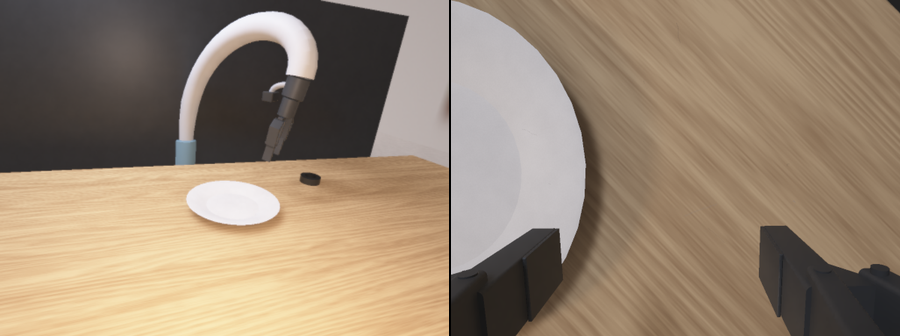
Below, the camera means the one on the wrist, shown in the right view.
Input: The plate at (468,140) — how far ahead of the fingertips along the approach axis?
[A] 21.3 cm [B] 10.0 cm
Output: [B] 10.0 cm
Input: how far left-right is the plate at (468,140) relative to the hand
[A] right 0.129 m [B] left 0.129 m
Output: [B] left 0.129 m
